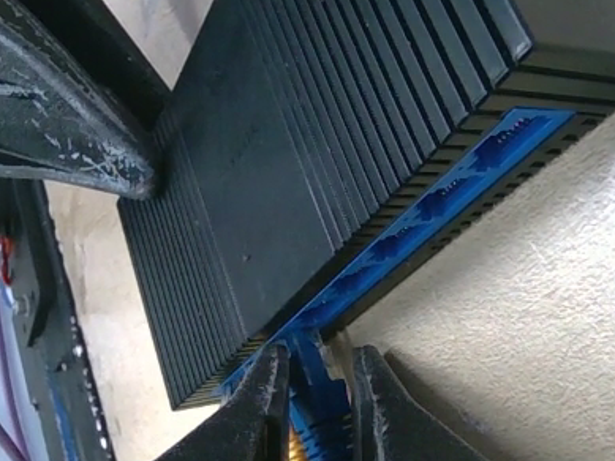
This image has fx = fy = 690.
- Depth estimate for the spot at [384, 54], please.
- roughly 10.3 cm
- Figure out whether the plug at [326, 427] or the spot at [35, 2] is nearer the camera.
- the plug at [326, 427]
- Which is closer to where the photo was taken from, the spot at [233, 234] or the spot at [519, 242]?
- the spot at [519, 242]
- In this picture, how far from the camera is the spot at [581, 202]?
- roughly 10.4 cm
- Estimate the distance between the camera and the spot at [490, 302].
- roughly 12.1 cm
